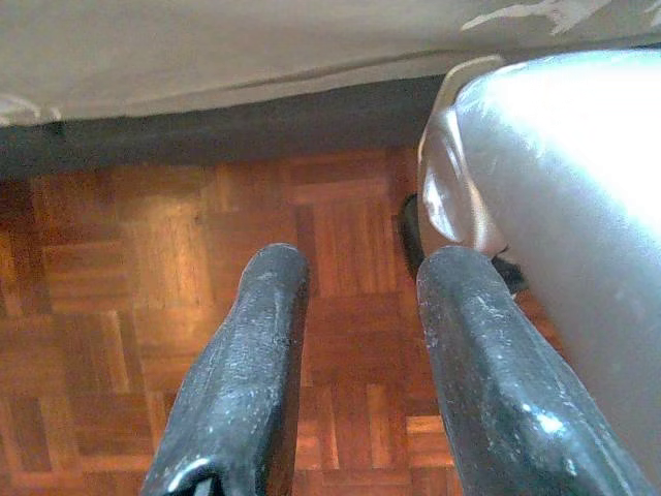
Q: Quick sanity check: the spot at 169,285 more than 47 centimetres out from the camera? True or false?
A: true
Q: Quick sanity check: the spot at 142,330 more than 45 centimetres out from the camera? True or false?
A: true
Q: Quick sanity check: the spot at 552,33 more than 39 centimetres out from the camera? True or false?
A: false
